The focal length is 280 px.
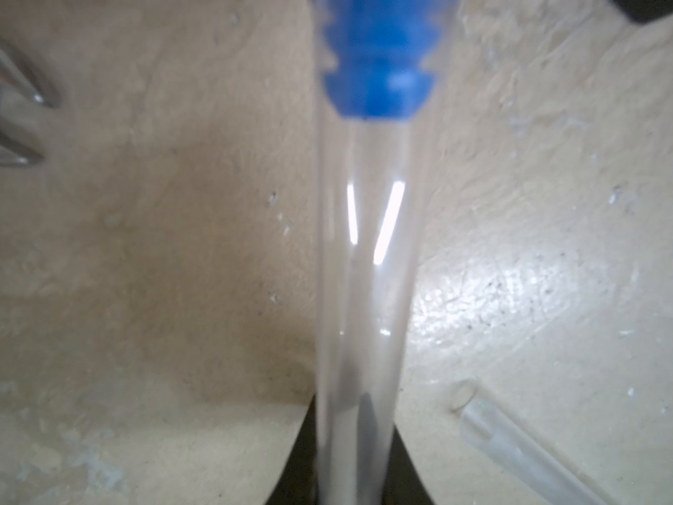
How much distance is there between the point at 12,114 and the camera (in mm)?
71

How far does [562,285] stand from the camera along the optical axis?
0.092 m

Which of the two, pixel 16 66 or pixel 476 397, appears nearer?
pixel 16 66

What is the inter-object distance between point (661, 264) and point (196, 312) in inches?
6.03

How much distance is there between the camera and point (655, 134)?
0.259 feet

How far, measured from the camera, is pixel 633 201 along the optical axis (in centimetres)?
8.5

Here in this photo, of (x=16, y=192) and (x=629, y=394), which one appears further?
(x=629, y=394)

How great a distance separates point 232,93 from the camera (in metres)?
0.072

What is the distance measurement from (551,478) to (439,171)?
0.441 feet

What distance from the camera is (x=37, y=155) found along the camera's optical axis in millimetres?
74

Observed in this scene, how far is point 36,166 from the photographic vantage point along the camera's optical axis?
0.075 m

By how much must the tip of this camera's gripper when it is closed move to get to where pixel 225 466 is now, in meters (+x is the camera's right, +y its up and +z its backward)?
(-0.045, -0.025, -0.012)

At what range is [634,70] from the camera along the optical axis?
2.91 inches

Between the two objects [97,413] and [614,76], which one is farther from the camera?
[97,413]

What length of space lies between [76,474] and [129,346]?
0.056 m

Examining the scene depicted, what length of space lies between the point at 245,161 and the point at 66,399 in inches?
3.71

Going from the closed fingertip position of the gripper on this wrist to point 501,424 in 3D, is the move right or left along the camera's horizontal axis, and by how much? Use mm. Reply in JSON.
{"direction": "right", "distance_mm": 60}

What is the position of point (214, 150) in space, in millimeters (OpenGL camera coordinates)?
(-32, 25, -75)

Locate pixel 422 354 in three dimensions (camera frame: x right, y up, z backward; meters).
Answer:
(0.030, -0.033, -0.097)

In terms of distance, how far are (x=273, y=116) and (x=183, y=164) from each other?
27 millimetres

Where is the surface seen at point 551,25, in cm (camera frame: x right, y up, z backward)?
(5.5, 5.5, -7.0)

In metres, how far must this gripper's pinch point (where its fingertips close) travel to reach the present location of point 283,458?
0.035

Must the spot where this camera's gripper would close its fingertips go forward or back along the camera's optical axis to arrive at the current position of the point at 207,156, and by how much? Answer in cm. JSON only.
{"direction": "back", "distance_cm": 2.0}

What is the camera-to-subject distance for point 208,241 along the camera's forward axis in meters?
0.082

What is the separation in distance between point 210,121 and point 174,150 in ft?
0.039
